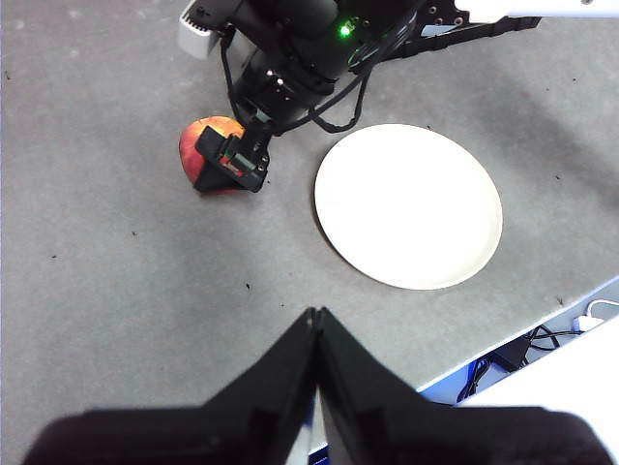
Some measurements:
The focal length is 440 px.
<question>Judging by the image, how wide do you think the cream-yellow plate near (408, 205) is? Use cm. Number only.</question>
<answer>20.3</answer>
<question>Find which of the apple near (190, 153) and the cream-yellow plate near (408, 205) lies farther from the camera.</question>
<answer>cream-yellow plate</answer>
